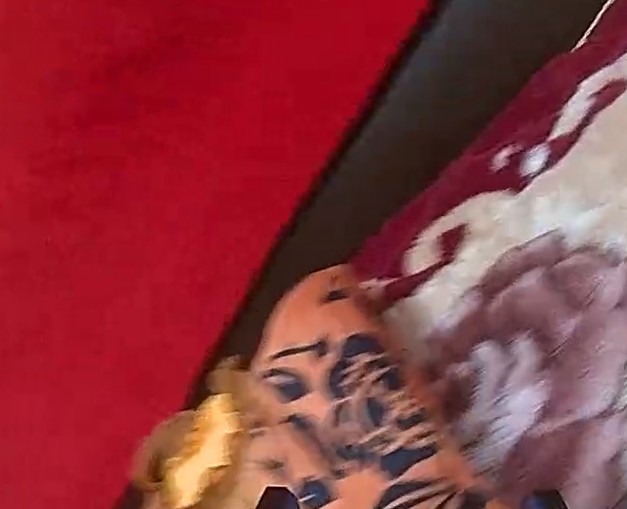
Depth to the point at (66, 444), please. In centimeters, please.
about 62.7 centimeters
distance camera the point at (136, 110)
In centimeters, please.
about 47.5 centimeters
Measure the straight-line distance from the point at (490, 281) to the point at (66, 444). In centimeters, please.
about 58.3 centimeters
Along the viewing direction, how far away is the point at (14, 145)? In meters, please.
about 0.544 meters
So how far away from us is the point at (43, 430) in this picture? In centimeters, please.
about 64.2 centimeters
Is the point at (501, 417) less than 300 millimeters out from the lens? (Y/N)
Y
